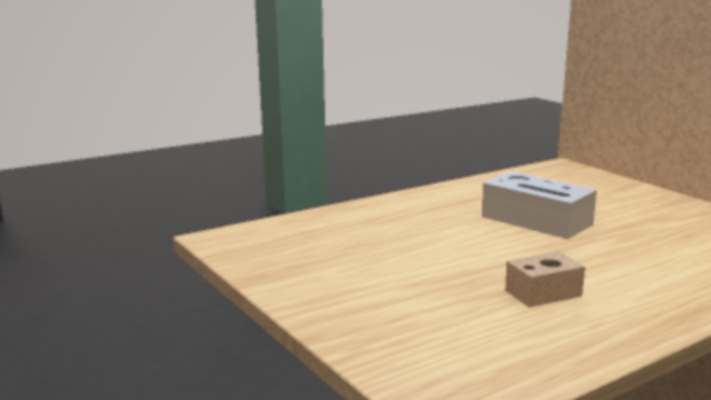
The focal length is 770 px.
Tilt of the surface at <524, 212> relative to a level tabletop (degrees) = 90
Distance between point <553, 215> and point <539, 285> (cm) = 29.4
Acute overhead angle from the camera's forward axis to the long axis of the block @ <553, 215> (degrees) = 47
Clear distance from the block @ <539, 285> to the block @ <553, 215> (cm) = 18.1
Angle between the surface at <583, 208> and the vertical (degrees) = 1
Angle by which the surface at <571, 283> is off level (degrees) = 90
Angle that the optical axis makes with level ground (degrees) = 18
